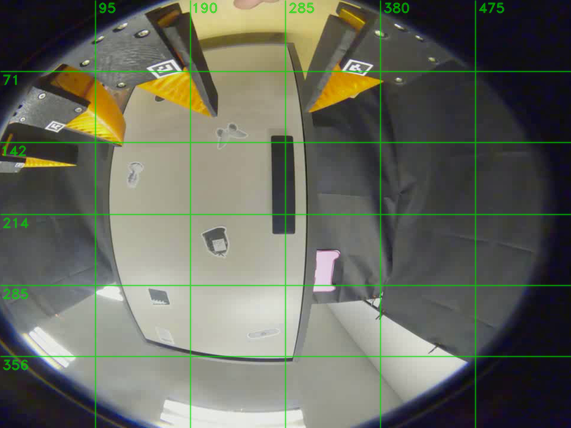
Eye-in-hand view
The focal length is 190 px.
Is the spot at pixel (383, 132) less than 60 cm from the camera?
No.
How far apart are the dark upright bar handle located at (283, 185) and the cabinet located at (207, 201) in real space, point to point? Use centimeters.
Estimated: 11.4 cm.
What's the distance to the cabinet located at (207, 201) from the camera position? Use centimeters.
That's 26.3 cm.
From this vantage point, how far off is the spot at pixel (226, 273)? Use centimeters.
Its depth is about 27.5 cm.
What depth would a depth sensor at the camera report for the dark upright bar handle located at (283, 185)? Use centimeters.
26.3 cm or so.
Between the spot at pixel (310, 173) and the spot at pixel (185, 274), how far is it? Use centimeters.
Roughly 27.2 cm in a straight line.
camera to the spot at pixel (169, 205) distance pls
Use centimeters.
Around 25.6 cm.
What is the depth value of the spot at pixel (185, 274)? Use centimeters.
26.7 cm, roughly.
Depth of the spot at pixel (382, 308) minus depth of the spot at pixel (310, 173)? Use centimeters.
It's 100.8 cm deeper.
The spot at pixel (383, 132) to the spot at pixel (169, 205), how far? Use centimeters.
I get 123.0 cm.
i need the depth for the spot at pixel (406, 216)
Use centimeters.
About 105.6 cm.
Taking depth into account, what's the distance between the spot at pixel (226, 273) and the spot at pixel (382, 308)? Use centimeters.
Roughly 160.7 cm in a straight line.
